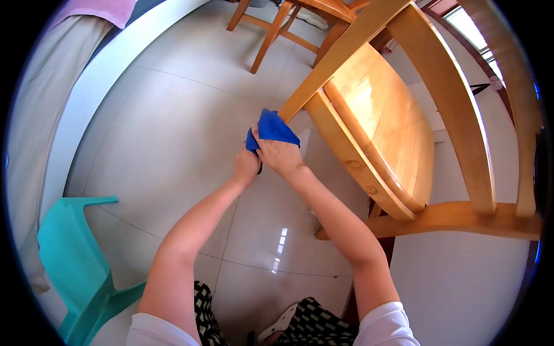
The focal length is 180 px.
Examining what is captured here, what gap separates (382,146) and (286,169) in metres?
0.19

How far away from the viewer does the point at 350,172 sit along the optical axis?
31.2 centimetres

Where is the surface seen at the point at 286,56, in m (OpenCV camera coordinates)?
(0.044, -0.626, 0.799)

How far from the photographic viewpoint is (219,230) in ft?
1.78

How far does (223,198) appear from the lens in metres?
0.36

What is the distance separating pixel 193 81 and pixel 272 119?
517mm

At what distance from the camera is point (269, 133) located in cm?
33.6

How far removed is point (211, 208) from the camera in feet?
1.05

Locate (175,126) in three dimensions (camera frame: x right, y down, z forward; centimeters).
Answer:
(-36.5, -16.9, 54.7)

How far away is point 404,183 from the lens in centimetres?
28.1

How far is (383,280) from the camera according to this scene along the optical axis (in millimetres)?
219

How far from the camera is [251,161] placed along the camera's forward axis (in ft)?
1.39

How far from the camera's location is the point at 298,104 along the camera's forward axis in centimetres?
28.2

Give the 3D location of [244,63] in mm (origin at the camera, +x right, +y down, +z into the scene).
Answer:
(-160, -531, 728)
